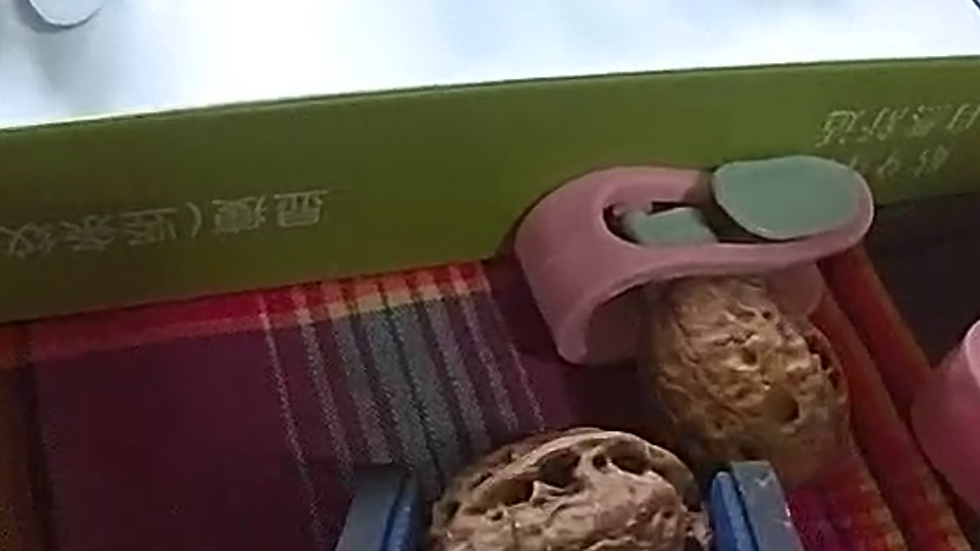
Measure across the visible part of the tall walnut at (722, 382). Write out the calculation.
Actual span ≈ 2.3 cm
Edge pixels: (644, 392), (838, 369)
Apparent span = √((838 - 644)² + (392 - 369)²) = 195 px
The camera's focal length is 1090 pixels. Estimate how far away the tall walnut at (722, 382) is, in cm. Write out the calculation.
Distance = focal length · actual span / apparent span = 1090 · 2.3 / 195 = 12.9 cm
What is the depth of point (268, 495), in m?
0.126
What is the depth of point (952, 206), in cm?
18.7
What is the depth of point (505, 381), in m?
0.144
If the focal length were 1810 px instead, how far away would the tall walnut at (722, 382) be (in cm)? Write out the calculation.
Distance = focal length · actual span / apparent span = 1810 · 2.3 / 195 = 21.3 cm
